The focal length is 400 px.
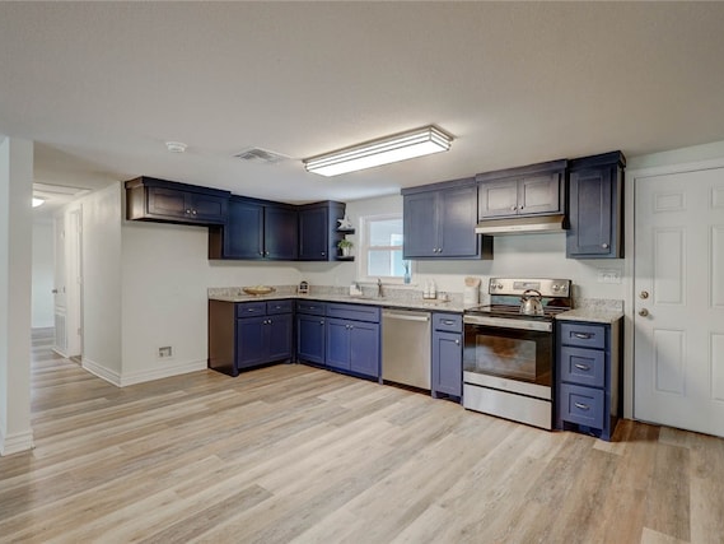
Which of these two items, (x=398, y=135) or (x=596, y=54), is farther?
(x=398, y=135)

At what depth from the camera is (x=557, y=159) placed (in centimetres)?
335

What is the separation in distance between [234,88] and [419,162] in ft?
5.90

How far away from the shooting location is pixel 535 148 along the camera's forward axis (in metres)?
3.07

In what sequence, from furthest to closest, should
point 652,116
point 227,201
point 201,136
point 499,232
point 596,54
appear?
1. point 227,201
2. point 499,232
3. point 201,136
4. point 652,116
5. point 596,54

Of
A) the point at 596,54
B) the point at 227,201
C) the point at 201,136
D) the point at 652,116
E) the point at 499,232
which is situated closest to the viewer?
the point at 596,54

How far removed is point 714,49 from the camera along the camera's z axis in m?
1.67

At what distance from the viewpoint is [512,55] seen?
1747 millimetres

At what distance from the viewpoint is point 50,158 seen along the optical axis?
3.44 metres

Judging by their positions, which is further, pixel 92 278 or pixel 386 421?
pixel 92 278

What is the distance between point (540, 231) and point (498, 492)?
7.22ft

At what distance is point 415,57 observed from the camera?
1.79 m

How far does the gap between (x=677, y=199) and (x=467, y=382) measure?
2288 millimetres

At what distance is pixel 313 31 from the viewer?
1.60 m

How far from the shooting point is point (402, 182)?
434 centimetres

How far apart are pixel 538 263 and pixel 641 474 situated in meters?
1.95

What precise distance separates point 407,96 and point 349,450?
236cm

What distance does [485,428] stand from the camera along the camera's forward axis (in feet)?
10.5

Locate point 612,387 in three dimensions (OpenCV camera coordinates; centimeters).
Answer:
(191, 88, 298)

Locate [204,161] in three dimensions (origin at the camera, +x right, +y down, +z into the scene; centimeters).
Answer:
(-138, -97, 353)

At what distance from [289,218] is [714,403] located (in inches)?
197

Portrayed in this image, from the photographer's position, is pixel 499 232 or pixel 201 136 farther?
pixel 499 232

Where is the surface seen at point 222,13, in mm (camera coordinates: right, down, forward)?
(-520, -963, 1496)
